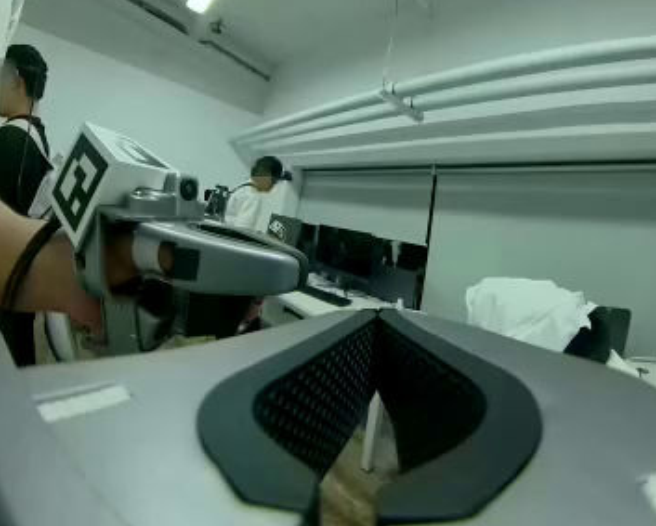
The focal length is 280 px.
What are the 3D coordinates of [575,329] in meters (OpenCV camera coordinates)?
(0.398, 0.140, 0.373)

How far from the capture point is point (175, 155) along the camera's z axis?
292.0 cm

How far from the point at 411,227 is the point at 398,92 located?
41.44 inches

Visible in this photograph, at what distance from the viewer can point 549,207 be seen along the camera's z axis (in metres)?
1.297

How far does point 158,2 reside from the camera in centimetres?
218.2

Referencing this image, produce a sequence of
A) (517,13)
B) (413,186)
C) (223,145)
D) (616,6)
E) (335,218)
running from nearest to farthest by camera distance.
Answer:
(616,6)
(517,13)
(413,186)
(335,218)
(223,145)

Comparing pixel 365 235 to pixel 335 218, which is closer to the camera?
pixel 365 235

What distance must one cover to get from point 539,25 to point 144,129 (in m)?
3.707

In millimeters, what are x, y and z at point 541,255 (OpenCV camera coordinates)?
(1216, 23, 1360)

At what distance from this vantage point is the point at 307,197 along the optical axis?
3.009m

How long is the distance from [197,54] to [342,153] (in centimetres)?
233.4

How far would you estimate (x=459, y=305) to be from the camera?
179.1 cm

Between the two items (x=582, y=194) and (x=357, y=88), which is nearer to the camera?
(x=582, y=194)

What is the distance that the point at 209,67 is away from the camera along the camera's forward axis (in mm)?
2851

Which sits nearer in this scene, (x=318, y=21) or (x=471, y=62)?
(x=471, y=62)

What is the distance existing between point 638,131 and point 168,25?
441.7 cm

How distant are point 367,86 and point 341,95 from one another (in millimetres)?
321

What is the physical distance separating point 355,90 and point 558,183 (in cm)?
175.6

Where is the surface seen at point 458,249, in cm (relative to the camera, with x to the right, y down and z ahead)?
(86.6, -5.8, 177.8)

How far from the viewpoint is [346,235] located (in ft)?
6.908

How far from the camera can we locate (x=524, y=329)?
43.3 centimetres

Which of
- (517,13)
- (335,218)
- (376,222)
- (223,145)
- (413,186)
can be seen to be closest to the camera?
(517,13)

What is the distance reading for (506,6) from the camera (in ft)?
3.457
